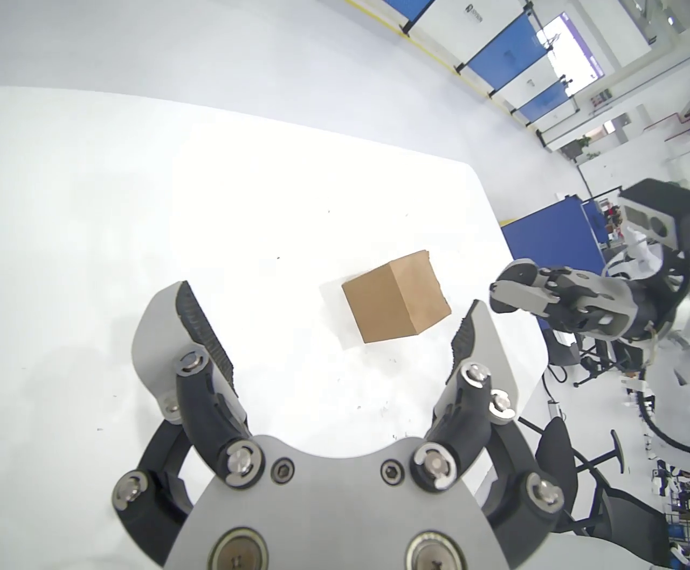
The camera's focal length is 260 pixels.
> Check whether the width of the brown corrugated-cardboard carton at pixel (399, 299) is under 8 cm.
No.
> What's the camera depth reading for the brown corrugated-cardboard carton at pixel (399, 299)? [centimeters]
27.1 cm.
